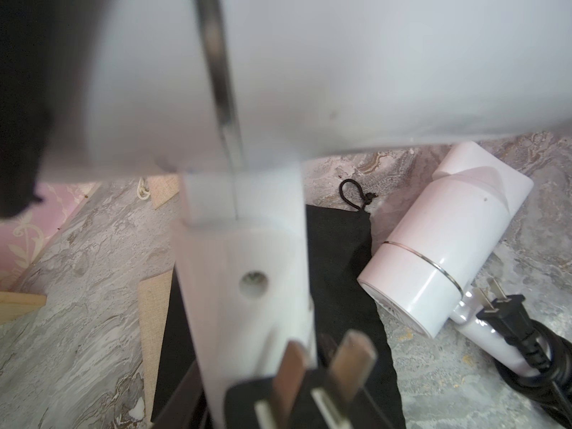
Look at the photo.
Taking 12 centimetres as the threshold, is the surface at (406, 226) beyond it from the camera? Answer yes or no. yes
Tell me the distance from the viewpoint to the surface at (440, 249). I'd say 19 centimetres.
Depth reading at the surface at (377, 348)? I'd estimate 21 centimetres.
Less than 10 centimetres between the lens and the surface at (185, 389)? Answer yes or no. yes
